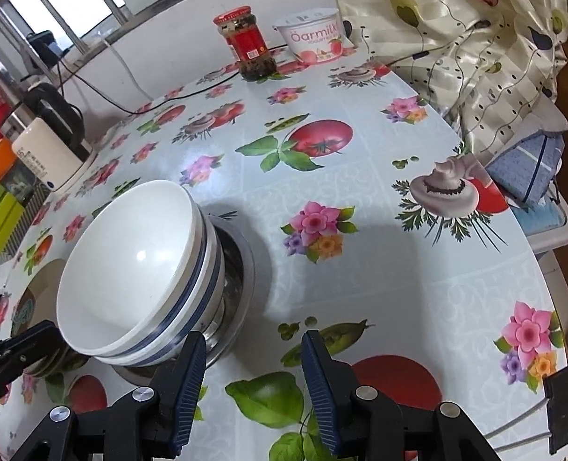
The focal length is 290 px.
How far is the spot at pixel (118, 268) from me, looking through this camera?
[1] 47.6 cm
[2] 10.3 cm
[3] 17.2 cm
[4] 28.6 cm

[3]

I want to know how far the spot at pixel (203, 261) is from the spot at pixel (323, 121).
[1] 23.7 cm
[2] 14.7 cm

[1]

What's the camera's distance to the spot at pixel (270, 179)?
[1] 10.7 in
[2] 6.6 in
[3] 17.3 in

[1]

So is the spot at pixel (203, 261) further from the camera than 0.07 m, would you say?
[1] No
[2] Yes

[2]

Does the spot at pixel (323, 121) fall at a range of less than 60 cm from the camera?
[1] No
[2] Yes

[2]

